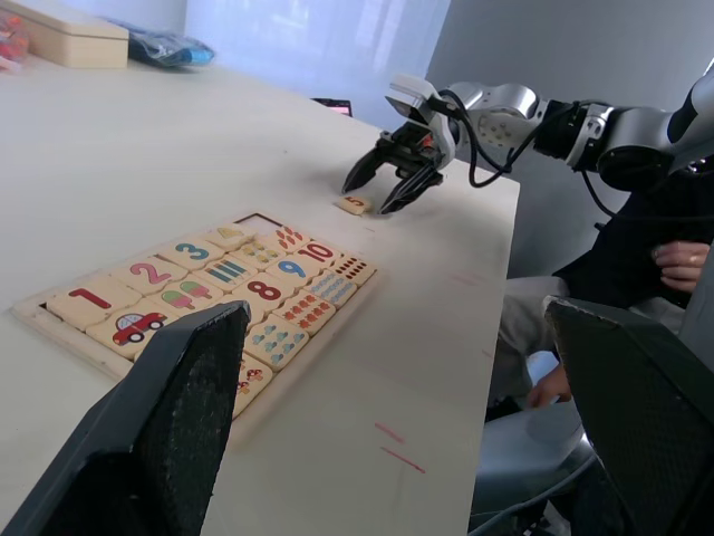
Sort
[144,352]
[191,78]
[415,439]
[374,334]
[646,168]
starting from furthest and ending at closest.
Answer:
[191,78]
[646,168]
[374,334]
[415,439]
[144,352]

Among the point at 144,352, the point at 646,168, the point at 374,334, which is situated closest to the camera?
the point at 144,352

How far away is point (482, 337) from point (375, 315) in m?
0.08

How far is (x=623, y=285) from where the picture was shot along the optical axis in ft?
2.94

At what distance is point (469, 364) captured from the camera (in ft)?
0.91

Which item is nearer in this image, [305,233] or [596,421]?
[596,421]

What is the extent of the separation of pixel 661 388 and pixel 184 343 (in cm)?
7.4

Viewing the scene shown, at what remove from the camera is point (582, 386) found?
85 mm

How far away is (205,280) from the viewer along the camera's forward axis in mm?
259

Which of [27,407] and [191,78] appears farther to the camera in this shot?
[191,78]

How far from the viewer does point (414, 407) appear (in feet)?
0.75

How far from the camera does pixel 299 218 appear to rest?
0.39 m

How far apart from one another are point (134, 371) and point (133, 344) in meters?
0.15

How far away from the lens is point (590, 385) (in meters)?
0.08

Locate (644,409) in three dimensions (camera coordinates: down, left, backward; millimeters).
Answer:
(22, -46, -69)

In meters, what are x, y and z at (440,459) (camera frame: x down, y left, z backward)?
(0.089, -0.040, -0.204)

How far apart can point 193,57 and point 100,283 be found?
2.004 ft

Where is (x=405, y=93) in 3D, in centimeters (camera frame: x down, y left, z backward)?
(-16.9, -4.9, -42.3)

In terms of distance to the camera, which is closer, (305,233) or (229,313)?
(229,313)

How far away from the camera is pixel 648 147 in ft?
1.31

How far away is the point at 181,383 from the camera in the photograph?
0.07 m

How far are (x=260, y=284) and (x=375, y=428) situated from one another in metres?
0.12

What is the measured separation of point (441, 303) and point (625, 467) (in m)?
0.26
